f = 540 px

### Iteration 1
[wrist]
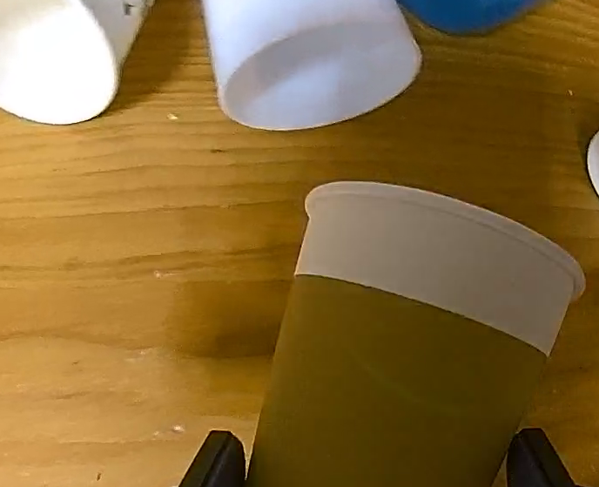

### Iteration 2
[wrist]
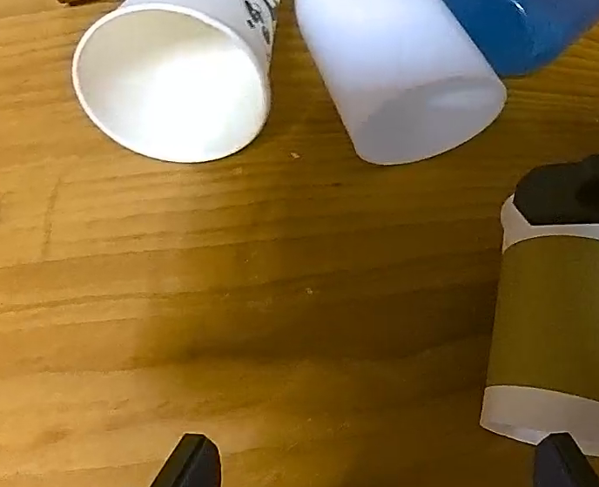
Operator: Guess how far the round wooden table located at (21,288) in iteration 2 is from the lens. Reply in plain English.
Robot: Roughly 18.1 cm from the viewpoint.
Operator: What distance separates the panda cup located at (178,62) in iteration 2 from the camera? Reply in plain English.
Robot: Somewhere near 17.6 cm.
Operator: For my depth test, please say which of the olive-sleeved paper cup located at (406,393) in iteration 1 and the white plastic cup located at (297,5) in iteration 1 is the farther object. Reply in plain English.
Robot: The white plastic cup sits farther back.
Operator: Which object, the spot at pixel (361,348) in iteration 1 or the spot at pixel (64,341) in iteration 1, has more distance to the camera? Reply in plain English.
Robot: It's the spot at pixel (64,341) in iteration 1.
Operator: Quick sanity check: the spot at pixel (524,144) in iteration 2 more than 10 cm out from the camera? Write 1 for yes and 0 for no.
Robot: 1
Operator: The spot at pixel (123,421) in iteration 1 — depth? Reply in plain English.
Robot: Somewhere near 15.6 cm.
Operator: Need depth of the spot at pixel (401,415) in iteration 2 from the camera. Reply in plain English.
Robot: Estimated at 18.2 cm.
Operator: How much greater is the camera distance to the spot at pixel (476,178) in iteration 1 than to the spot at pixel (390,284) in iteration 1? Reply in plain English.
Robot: I'd say 10.4 cm.
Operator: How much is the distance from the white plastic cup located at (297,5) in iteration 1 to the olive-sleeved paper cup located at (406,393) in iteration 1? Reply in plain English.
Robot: They're about 11.4 cm apart.
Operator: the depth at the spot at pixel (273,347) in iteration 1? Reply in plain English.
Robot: Maybe 17.0 cm.
